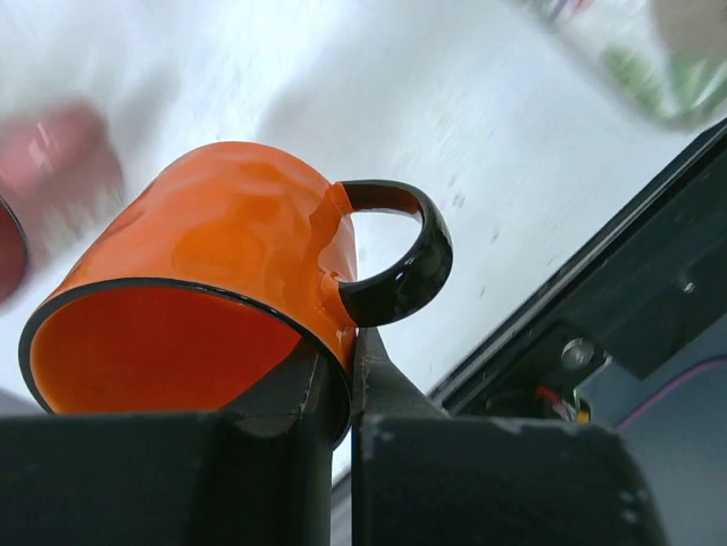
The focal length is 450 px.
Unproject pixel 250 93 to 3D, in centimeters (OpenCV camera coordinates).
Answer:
(-7.2, -11.9, 28.8)

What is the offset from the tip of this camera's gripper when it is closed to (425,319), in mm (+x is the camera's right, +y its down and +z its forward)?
(59, 17, 229)

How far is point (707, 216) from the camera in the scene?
1.142ft

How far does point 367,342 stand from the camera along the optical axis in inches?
4.60

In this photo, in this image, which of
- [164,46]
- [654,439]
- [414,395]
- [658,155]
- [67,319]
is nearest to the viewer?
[414,395]

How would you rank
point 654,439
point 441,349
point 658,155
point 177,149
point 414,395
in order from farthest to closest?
point 654,439 → point 441,349 → point 658,155 → point 177,149 → point 414,395

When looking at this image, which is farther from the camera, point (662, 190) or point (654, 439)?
point (654, 439)

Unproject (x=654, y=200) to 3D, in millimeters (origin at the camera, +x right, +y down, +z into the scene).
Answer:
(227, -60, 341)

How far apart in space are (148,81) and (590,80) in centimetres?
28.9

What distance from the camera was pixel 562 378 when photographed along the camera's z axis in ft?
1.347

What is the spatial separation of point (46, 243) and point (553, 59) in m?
0.316

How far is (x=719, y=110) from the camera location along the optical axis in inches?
12.02

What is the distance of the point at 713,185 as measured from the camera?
33.7 cm

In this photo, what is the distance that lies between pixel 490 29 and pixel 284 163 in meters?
0.208

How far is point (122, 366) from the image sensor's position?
138mm

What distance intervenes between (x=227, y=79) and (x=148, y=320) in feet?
0.642

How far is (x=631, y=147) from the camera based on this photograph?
1.051 feet

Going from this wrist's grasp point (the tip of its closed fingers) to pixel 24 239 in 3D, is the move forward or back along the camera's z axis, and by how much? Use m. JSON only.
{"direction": "forward", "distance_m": 0.054}

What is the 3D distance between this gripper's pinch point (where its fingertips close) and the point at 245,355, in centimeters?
3.9

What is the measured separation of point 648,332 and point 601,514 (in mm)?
441

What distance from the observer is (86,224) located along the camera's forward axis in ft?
0.845

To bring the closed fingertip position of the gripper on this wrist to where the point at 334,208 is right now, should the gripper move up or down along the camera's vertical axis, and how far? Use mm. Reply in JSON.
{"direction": "up", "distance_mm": 40}

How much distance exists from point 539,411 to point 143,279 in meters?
0.388

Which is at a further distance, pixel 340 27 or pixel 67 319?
pixel 340 27

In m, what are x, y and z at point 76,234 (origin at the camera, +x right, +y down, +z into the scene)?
(-0.160, -0.024, 0.248)

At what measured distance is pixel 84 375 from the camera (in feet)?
0.418

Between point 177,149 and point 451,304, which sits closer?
point 177,149
